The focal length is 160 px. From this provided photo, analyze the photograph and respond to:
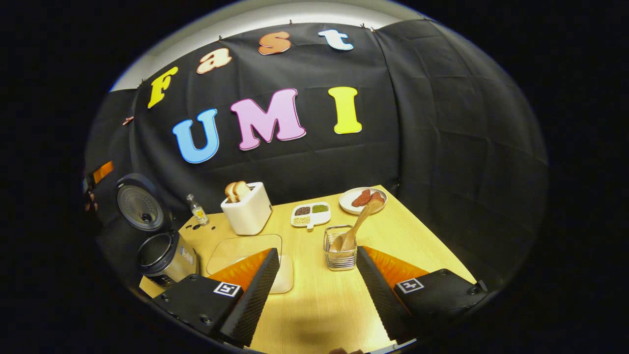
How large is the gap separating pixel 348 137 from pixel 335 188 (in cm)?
35.2

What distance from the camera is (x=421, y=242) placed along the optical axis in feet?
1.184

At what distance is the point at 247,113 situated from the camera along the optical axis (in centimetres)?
72.2

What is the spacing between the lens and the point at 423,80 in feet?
1.883

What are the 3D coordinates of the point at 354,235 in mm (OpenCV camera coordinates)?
(94, 149, 348)

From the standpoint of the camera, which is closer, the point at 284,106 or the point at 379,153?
the point at 284,106

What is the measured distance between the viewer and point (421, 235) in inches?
15.25

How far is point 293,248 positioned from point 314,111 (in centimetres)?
75.7

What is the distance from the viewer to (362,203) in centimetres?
63.3

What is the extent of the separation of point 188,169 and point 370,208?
995 mm

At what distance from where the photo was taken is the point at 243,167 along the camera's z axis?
0.808m

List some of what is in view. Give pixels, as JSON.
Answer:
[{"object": "pale wood-grain worktop", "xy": [314, 305]}, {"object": "wire holder", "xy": [340, 255]}]

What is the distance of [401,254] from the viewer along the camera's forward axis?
346 millimetres

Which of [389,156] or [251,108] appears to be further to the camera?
[389,156]

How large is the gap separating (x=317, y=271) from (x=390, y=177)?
893 millimetres

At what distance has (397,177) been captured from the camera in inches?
40.65

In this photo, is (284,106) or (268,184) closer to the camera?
(284,106)

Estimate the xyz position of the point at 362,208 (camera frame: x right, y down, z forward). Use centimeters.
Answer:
(19.3, 12.8, 61.9)
